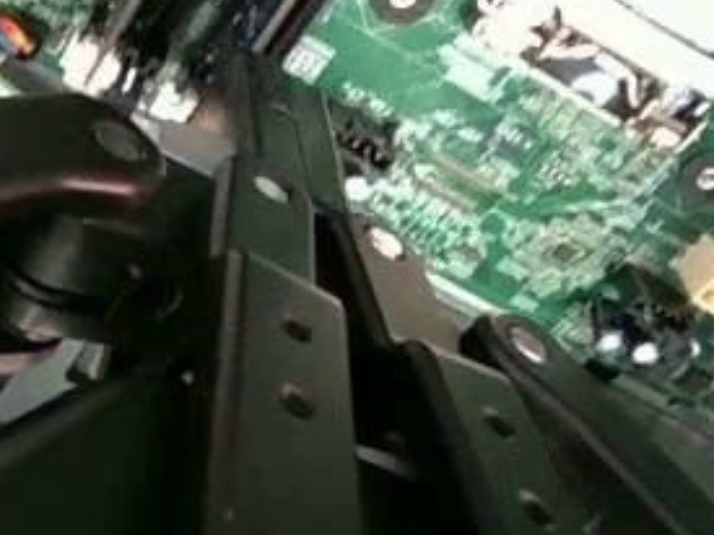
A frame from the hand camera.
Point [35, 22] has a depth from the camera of 19.0 centimeters.
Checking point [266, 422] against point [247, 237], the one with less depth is point [266, 422].
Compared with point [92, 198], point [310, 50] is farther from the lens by 9.1 centimeters.
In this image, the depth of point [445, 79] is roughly 20.4 centimeters.
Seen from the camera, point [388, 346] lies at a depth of 11.2 centimeters.
